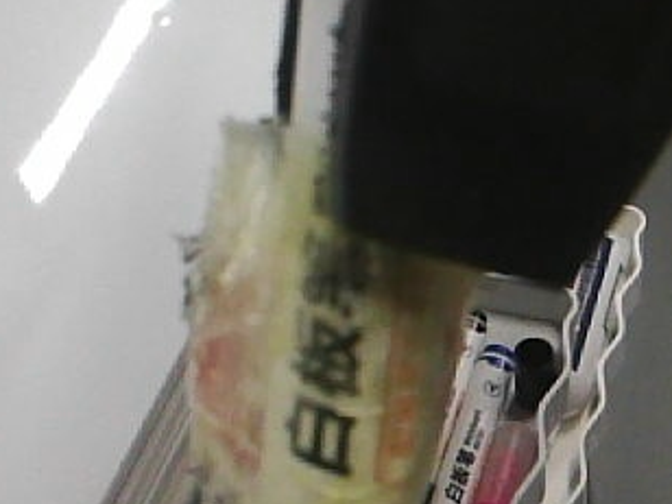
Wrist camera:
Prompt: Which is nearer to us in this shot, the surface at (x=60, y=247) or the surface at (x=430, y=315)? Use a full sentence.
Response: Comparing the surface at (x=60, y=247) and the surface at (x=430, y=315), the smaller distance from the camera belongs to the surface at (x=430, y=315).

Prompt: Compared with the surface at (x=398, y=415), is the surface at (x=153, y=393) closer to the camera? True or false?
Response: false

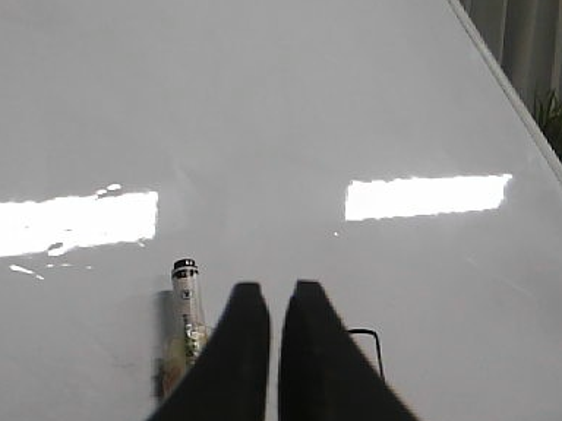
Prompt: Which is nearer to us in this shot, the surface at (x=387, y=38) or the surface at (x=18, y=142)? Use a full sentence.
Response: Comparing the surface at (x=387, y=38) and the surface at (x=18, y=142), the smaller distance from the camera belongs to the surface at (x=18, y=142).

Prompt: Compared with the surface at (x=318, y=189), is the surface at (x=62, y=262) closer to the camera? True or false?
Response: true

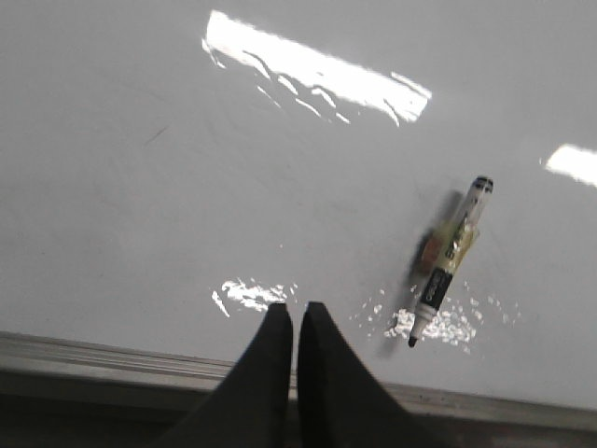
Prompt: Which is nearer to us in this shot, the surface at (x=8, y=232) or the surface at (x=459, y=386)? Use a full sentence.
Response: Comparing the surface at (x=8, y=232) and the surface at (x=459, y=386), the smaller distance from the camera belongs to the surface at (x=8, y=232).

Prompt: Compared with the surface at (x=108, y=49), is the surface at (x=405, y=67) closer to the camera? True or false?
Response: false

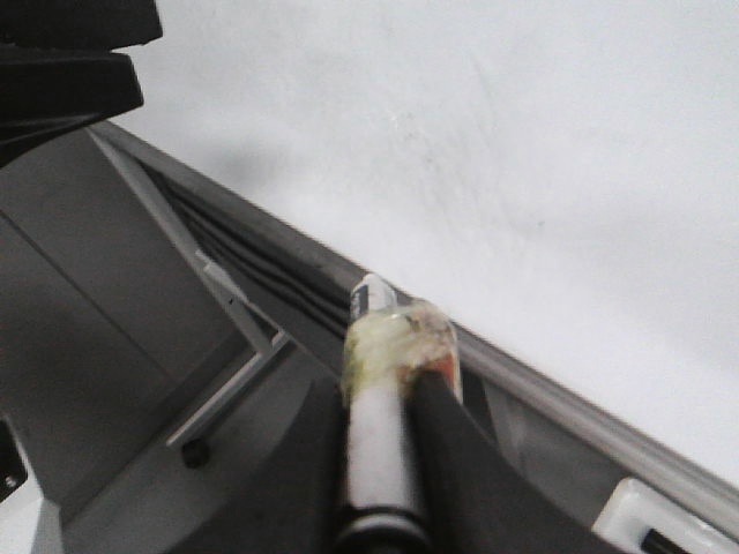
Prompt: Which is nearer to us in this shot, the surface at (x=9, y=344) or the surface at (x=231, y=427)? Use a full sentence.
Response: Comparing the surface at (x=9, y=344) and the surface at (x=231, y=427), the smaller distance from the camera belongs to the surface at (x=9, y=344).

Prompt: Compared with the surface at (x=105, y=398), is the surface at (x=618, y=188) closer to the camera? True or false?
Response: true

